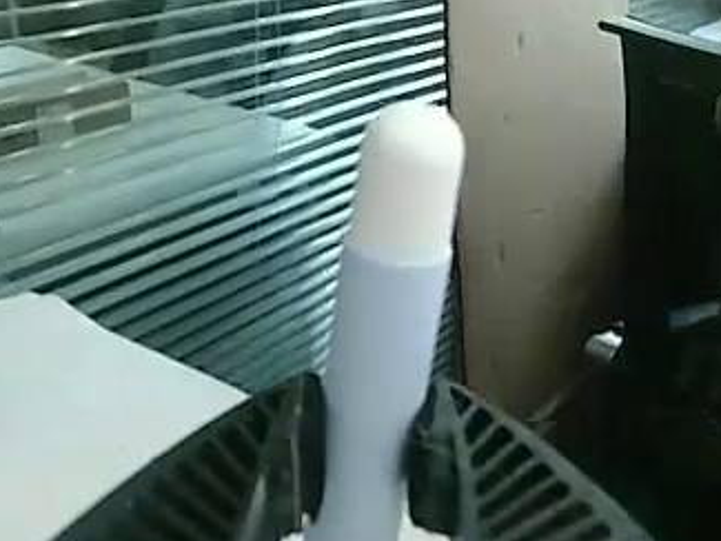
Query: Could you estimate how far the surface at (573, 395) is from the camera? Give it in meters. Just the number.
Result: 1.441
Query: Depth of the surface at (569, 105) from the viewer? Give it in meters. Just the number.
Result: 1.282
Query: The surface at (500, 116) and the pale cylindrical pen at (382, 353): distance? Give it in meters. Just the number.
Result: 1.091
